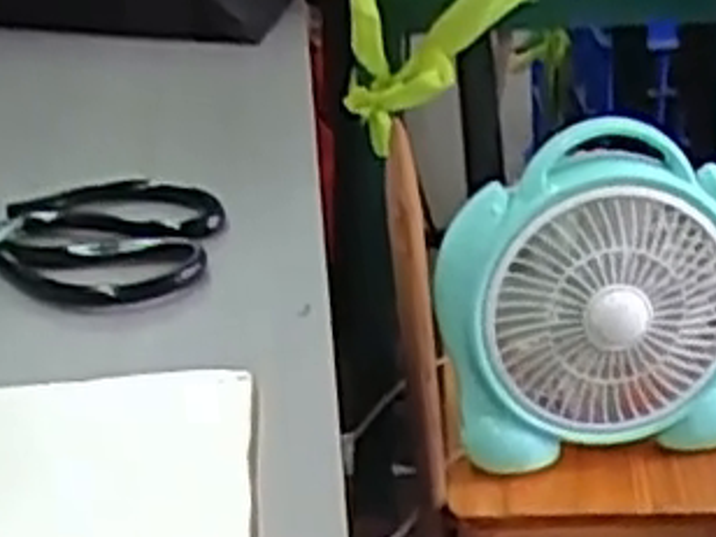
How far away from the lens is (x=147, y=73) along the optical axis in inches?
36.77

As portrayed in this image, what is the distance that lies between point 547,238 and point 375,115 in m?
0.192

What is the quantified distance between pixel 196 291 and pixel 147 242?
4.7cm

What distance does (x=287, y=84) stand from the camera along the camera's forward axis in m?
0.919

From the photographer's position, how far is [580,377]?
3.151 ft

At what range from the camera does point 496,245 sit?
91.8 centimetres

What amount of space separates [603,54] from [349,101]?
869 mm

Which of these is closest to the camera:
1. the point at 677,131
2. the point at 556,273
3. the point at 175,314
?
the point at 175,314

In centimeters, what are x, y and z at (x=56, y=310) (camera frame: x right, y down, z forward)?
(-13.6, 1.9, 64.3)

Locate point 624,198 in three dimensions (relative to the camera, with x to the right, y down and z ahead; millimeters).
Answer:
(183, -48, 925)

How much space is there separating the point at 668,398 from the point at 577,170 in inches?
7.41

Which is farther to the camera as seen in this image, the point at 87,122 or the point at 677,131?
the point at 677,131

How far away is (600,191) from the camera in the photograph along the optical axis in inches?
36.13

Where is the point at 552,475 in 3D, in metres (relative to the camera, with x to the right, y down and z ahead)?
(0.139, 0.149, 0.971)

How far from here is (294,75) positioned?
0.920m

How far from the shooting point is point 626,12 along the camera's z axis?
1.027 meters

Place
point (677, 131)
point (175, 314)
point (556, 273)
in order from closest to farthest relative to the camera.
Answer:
point (175, 314) → point (556, 273) → point (677, 131)

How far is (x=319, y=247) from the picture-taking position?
712mm

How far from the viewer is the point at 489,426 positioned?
3.152 feet

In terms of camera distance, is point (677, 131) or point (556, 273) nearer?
point (556, 273)

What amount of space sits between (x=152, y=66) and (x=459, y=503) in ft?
1.221

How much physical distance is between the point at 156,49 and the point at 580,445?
404mm

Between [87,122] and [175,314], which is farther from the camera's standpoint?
[87,122]
